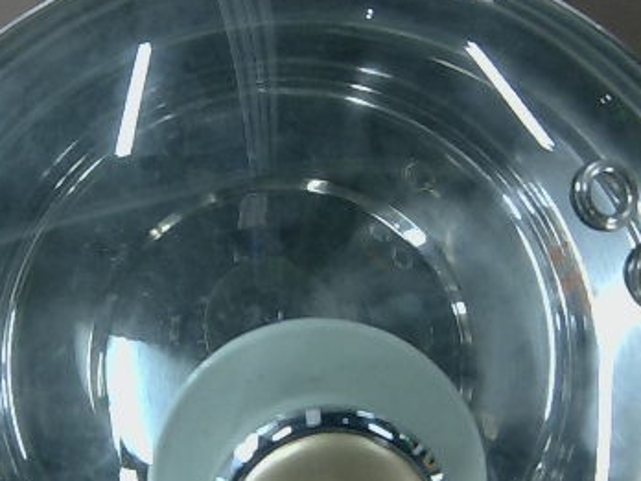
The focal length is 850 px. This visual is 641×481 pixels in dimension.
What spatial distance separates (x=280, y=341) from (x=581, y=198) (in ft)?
0.348

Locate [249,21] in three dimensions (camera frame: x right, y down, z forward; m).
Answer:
(-0.018, -0.056, 0.218)

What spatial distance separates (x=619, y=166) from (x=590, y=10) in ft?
0.461

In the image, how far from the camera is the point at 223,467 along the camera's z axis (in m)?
0.153

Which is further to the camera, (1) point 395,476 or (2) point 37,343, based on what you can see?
(2) point 37,343

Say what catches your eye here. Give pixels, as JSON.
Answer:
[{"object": "glass lid", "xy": [21, 288]}]

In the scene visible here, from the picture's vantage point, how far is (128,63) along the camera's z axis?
0.220 meters

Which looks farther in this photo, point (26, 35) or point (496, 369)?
point (496, 369)

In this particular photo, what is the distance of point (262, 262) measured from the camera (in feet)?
0.948

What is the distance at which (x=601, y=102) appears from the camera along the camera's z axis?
8.38 inches

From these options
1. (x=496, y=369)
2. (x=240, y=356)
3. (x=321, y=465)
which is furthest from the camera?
(x=496, y=369)

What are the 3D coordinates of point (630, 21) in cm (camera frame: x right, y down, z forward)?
(11.9, -8.4, 34.1)

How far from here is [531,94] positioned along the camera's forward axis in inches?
8.65

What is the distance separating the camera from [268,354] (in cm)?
16.6

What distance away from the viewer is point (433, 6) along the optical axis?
210 millimetres

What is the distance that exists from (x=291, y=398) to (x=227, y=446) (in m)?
0.015

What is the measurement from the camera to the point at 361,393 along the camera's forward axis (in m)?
0.158
